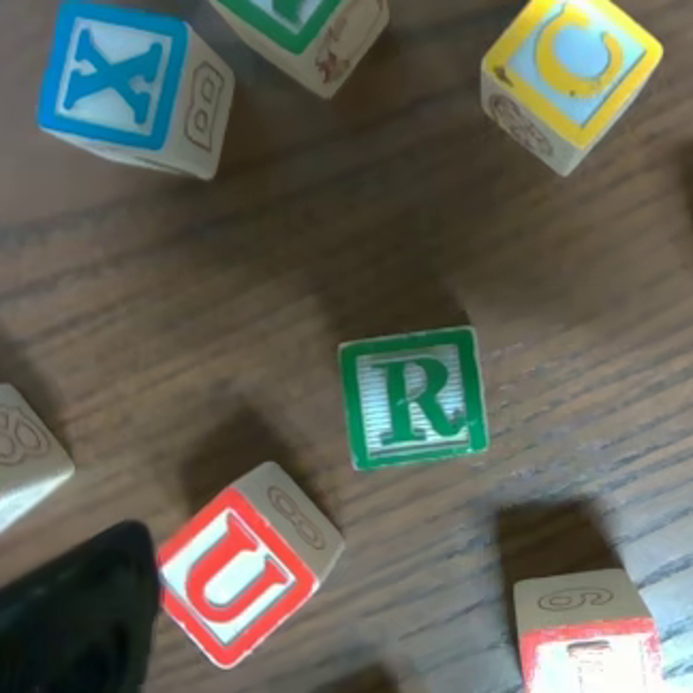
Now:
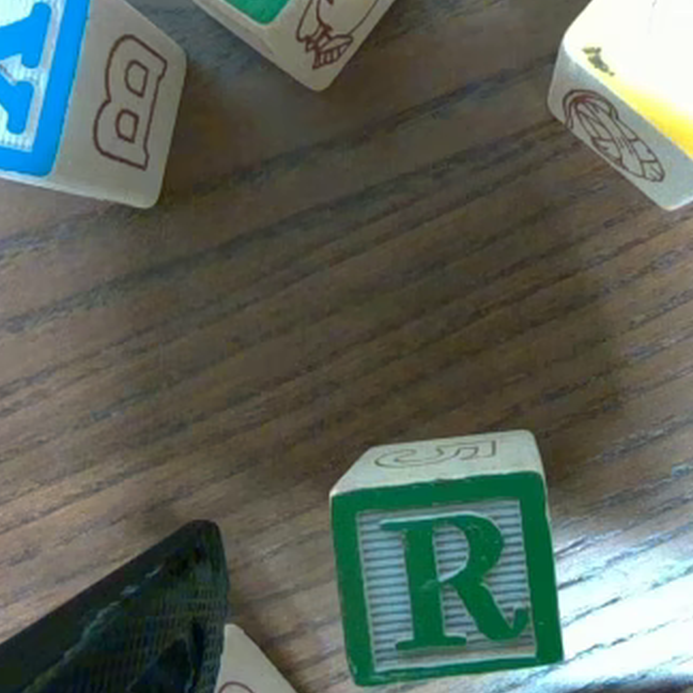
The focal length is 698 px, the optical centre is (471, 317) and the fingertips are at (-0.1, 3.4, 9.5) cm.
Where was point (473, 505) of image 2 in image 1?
[428, 350]
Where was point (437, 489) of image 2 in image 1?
[406, 341]
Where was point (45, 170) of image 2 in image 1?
[159, 146]
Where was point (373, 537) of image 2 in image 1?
[366, 374]
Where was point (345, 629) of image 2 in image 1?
[350, 431]
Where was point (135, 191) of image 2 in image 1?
[203, 167]
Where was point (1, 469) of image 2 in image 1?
[105, 363]
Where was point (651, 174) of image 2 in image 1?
[545, 149]
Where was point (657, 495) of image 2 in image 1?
[561, 369]
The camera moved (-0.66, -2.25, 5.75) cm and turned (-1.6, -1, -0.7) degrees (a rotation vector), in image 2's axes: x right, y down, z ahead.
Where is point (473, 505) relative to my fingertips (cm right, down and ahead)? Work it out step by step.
In image 1: (428, 350)
Lens distortion: small
Corrected for the turn = (428, 350) rotated by (1.6, 1, 0.7) degrees = (440, 330)
Disparity in y = 330 - 505 = -175 px
Pixels from centre = 330 - 317 = 13 px
Depth = (focal length * move down - pixels from centre * move ahead) / disparity = (698 * (-2.25) - 13 * 5.75) / (-175) = (-1570.5 - 74.75) / (-175) = -1645.25 / (-175) = 9.4 cm
Right of the camera = (x - centre x) * depth / focal length = (473 - 471) * 9.4 / 698 = 0.0 cm
Down from the camera = (y - centre y) * depth / focal length = (505 - 317) * 9.4 / 698 = 2.5 cm
Offset = (right, down, depth) - fingertips = (0.0, 2.5, 9.4) - (-0.1, 3.4, 9.5) = (0.1, -0.9, -0.1) cm
Is that point where the fingertips would close? yes
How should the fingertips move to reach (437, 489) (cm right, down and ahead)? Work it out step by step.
In image 1: (406, 341)
Lens distortion: small
Corrected for the turn = (406, 341) rotated by (1.6, 1, 0.7) degrees = (418, 321)
Disparity in y = 321 - 489 = -168 px
Pixels from centre = 321 - 317 = 4 px
Depth = (focal length * move down - pixels from centre * move ahead) / disparity = (698 * (-2.25) - 4 * 5.75) / (-168) = (-1570.5 - 23) / (-168) = -1593.5 / (-168) = 9.5 cm
Right of the camera = (x - centre x) * depth / focal length = (437 - 471) * 9.5 / 698 = -0.5 cm
Down from the camera = (y - centre y) * depth / focal length = (489 - 317) * 9.5 / 698 = 2.3 cm
Offset = (right, down, depth) - fingertips = (-0.5, 2.3, 9.5) - (-0.1, 3.4, 9.5) = (-0.4, -1.1, 0.0) cm
Is that point where the fingertips would close? yes
